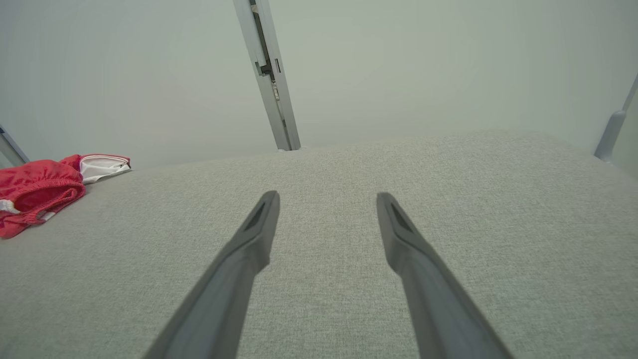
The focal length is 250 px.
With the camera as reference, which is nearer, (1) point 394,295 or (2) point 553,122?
(1) point 394,295

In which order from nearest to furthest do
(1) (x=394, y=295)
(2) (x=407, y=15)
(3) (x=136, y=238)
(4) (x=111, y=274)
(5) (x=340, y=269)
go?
(1) (x=394, y=295), (5) (x=340, y=269), (4) (x=111, y=274), (3) (x=136, y=238), (2) (x=407, y=15)

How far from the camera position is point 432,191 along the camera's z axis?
0.953 feet

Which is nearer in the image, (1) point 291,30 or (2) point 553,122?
(1) point 291,30

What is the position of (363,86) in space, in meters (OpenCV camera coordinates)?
(0.123, -0.252, 0.671)

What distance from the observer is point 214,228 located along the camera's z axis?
0.972ft

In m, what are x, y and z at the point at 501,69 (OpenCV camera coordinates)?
(0.478, -0.284, 0.626)

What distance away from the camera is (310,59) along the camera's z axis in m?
0.646

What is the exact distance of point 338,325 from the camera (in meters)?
0.186

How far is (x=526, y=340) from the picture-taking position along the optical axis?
156 millimetres

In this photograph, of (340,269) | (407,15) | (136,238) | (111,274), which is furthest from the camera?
(407,15)

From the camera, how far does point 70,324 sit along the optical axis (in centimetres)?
22.2

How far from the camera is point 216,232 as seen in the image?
288mm

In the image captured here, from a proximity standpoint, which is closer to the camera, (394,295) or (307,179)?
(394,295)

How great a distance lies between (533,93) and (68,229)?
1058 mm

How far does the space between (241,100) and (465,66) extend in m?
0.615

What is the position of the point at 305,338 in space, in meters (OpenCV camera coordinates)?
(-0.009, 0.120, 0.182)

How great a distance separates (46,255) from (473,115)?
93.9 cm

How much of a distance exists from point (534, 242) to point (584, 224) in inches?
2.38

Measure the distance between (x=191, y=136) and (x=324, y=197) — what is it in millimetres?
649

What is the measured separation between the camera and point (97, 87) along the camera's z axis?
71.2 centimetres

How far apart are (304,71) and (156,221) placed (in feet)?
1.685

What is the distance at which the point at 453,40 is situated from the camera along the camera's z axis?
1.972ft
